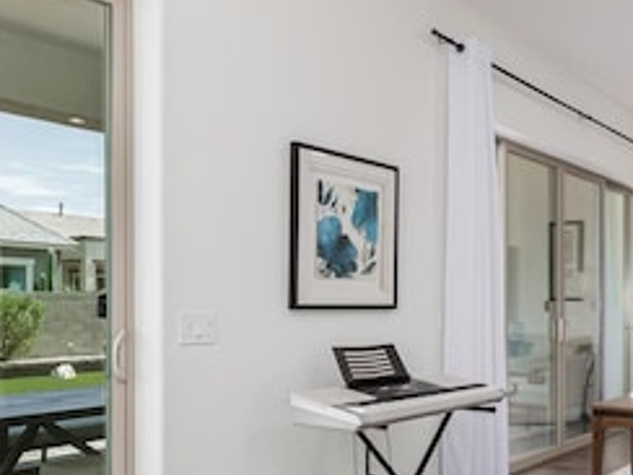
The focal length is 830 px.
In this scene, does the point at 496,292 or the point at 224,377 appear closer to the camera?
the point at 224,377

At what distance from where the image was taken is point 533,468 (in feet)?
18.0

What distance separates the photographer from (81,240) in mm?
3094

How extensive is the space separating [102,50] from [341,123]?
1.08 metres

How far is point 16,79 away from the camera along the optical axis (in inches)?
118

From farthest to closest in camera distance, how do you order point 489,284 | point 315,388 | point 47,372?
point 489,284
point 315,388
point 47,372

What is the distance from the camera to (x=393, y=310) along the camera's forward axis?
13.4ft

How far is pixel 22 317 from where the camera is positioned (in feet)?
9.68

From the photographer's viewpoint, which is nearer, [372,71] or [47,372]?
[47,372]

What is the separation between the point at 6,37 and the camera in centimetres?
297

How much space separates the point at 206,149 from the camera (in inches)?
129

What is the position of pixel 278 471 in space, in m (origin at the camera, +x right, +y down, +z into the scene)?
(-0.15, 0.98, 3.47)

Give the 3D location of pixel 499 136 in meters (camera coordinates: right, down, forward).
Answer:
(1.17, -0.64, 5.19)

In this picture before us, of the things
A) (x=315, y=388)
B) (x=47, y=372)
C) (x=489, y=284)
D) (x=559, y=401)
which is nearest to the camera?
(x=47, y=372)

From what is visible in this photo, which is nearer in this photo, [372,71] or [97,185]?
[97,185]

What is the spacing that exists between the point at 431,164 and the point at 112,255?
188 centimetres

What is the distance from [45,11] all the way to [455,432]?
2.68 metres

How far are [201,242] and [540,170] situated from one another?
11.0 feet

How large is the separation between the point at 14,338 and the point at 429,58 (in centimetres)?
252

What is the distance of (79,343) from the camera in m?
3.07

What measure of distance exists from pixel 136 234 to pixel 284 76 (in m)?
0.94

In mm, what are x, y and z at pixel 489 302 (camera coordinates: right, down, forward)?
(960, 359, 4467)

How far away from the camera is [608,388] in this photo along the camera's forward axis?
21.8 feet
